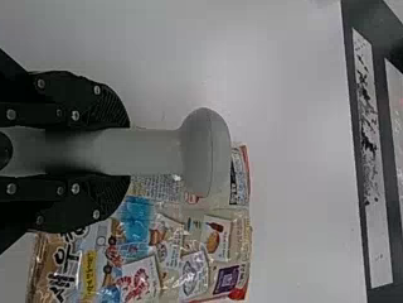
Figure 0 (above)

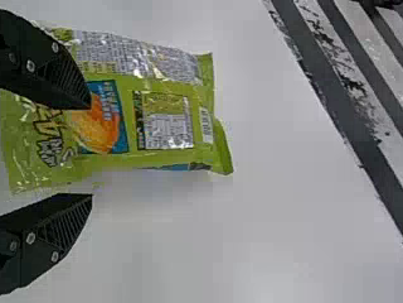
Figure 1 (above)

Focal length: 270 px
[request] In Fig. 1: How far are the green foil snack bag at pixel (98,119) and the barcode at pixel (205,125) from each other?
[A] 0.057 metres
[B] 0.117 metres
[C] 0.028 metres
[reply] [B]
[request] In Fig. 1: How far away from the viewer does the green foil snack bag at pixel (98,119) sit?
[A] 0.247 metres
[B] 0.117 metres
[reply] [A]
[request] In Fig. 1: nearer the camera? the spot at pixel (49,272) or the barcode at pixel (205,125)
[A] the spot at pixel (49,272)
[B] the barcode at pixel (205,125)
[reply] [A]
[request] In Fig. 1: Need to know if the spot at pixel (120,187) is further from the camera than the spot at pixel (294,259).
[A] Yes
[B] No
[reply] [B]
